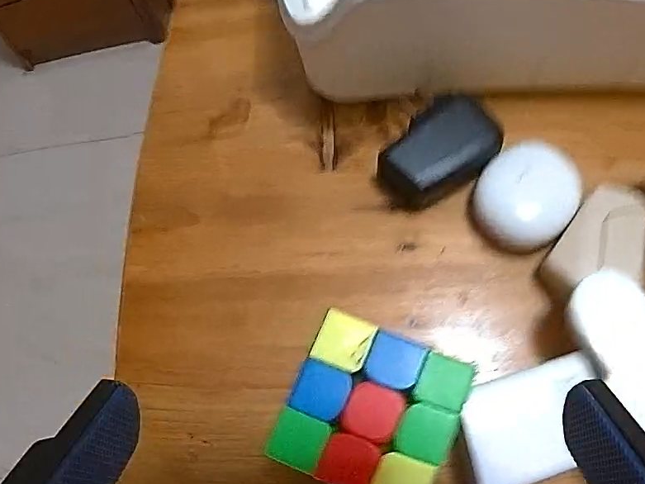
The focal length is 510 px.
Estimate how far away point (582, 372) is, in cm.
17.7
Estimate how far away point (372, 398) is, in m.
0.15
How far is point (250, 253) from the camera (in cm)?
23.2
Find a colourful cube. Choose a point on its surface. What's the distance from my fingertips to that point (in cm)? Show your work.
Where the fingertips would meet: pixel (346, 372), depth ≈ 13.1 cm
Colourful cube: pixel (370, 415), depth ≈ 15.2 cm
Ahead = object depth - fingertip depth = 15.2 - 13.1 = 2.1 cm
Right of the fingertips ≈ 0.7 cm
Down from the fingertips ≈ 2.0 cm
Straight-line distance = √(ahead² + right² + down²) = √(2.1² + 0.7² + 2.0²) = 3.0 cm
